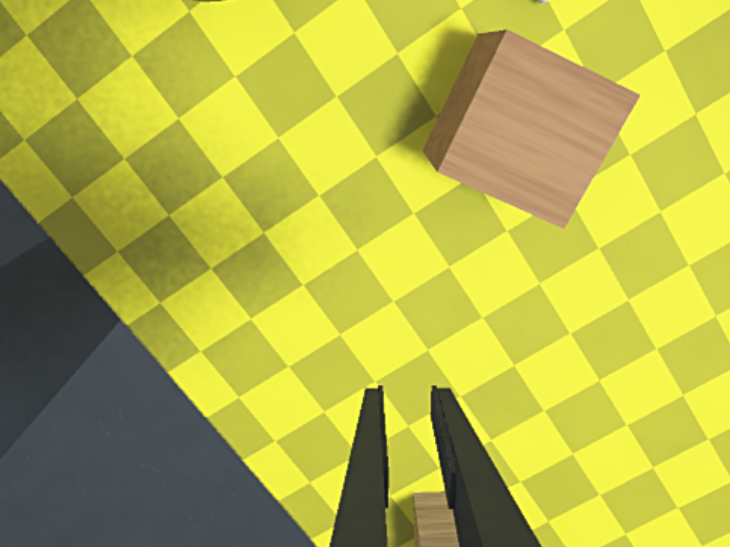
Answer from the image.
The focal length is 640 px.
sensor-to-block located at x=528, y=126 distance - 20.6 centimetres
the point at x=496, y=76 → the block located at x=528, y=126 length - 1.9 centimetres
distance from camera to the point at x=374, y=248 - 26.8 centimetres
